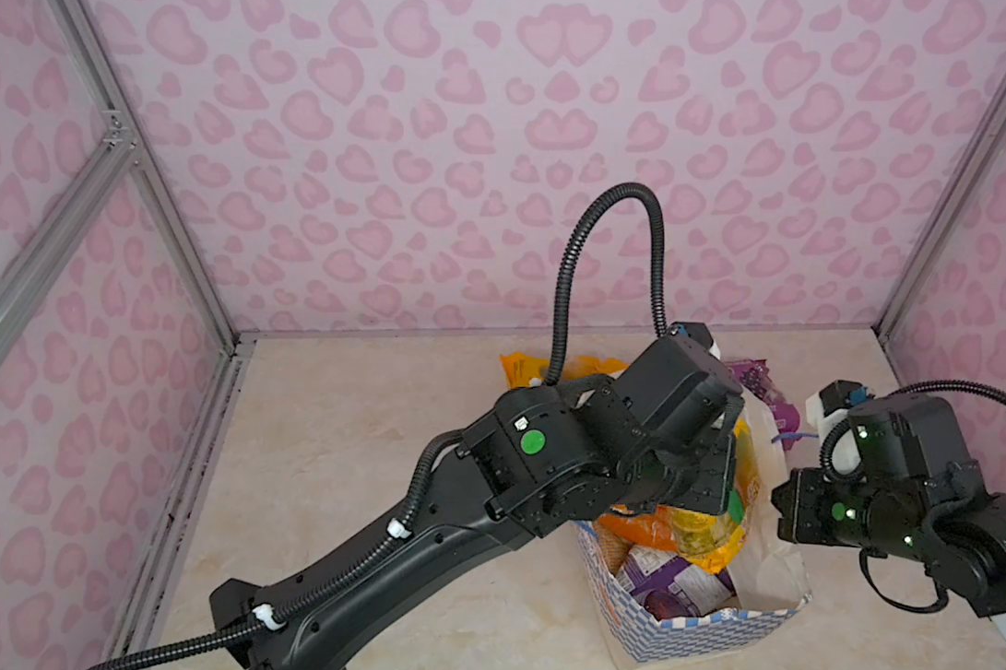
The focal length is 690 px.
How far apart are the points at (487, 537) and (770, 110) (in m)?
0.822
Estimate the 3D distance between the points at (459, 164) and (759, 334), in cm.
61.3
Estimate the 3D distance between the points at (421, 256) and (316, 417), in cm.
31.3
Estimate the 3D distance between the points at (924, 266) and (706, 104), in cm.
48.0
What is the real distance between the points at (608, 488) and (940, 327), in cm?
97.6
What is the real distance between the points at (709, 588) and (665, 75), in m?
0.675
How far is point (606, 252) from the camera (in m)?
1.139
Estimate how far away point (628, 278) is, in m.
1.184
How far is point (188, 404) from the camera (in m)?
1.145
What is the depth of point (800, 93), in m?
0.944
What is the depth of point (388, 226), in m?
1.095
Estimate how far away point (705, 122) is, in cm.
97.6
